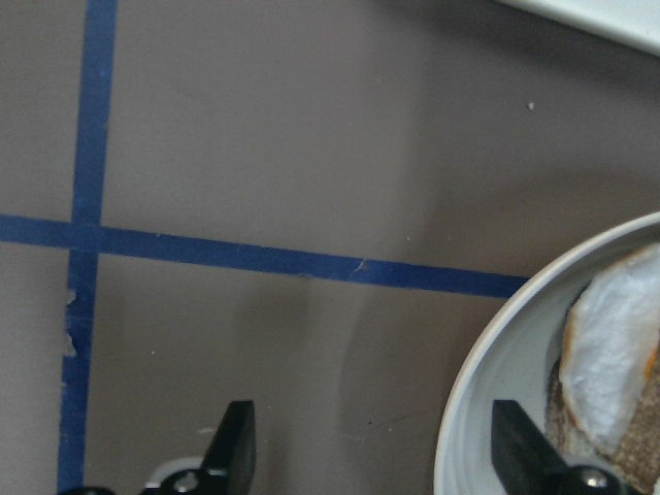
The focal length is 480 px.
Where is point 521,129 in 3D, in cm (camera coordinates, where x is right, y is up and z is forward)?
(6.9, 4.3, 17.6)

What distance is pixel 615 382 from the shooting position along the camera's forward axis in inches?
6.85

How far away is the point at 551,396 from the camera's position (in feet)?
0.624

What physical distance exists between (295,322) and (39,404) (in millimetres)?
100

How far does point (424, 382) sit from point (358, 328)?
37mm

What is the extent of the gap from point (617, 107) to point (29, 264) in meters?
0.221

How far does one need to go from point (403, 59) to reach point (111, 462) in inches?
7.39

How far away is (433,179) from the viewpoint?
0.579 ft

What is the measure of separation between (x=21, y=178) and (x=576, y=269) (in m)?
0.195

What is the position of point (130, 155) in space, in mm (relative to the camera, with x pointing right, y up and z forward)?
(-69, 31, 161)

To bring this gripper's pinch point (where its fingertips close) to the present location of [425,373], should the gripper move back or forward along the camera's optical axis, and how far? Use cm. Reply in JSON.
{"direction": "forward", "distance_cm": 3.5}

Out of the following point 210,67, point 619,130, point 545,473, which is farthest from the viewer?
point 619,130

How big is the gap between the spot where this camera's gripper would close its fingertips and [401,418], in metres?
0.043

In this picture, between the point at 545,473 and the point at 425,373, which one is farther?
the point at 425,373

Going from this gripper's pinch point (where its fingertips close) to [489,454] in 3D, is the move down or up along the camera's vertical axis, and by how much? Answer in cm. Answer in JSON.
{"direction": "down", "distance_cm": 2.8}

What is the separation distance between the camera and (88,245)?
0.167m

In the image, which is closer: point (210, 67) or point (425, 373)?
point (210, 67)

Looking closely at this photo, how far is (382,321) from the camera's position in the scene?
7.37 inches

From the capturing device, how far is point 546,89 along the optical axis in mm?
174

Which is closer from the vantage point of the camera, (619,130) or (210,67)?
(210,67)

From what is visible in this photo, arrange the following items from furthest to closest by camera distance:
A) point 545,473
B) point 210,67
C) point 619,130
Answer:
point 619,130, point 210,67, point 545,473

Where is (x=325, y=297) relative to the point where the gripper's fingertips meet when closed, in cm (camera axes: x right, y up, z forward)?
(-1.5, 3.9, 2.2)

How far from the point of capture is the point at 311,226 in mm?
175

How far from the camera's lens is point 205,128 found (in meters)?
0.162

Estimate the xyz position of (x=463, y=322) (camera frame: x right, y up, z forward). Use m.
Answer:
(0.052, -0.030, 0.192)

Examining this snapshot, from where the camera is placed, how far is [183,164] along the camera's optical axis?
164 mm

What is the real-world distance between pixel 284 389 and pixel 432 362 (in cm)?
6.1
